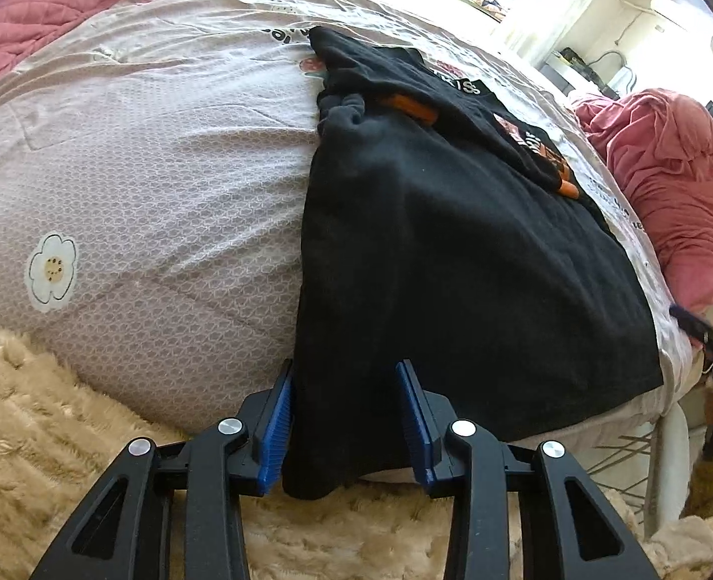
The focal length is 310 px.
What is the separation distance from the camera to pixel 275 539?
0.082m

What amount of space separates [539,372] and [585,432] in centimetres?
8.4

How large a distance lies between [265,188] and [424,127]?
14.3 centimetres

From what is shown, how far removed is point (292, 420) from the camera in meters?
0.100

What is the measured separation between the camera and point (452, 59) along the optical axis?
1.577ft

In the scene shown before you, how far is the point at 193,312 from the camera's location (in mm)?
108

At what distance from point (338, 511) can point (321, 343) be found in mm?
76

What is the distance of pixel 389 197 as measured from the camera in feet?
0.428

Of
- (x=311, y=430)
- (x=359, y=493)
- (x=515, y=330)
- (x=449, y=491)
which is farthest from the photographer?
(x=515, y=330)

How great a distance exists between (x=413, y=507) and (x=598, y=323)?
193 millimetres

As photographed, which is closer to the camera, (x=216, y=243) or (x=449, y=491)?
(x=449, y=491)

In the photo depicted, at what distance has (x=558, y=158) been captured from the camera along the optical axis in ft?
1.072

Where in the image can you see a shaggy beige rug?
(20,402)

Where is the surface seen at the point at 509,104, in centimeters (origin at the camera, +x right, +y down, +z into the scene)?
(29.7, -35.6, 46.1)

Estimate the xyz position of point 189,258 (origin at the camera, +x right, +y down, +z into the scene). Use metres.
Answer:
(-0.068, -0.013, 0.112)

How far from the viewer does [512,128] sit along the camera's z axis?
323 millimetres

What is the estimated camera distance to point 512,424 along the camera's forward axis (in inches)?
5.50

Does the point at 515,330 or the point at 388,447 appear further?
the point at 515,330
